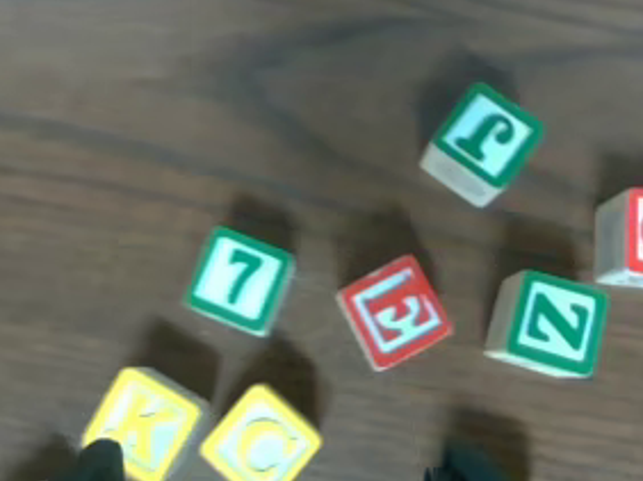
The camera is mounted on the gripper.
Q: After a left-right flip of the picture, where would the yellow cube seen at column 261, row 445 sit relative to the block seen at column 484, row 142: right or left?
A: right
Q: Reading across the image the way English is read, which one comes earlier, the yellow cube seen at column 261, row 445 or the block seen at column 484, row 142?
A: the yellow cube
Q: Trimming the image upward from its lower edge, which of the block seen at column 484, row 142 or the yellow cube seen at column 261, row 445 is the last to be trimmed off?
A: the block
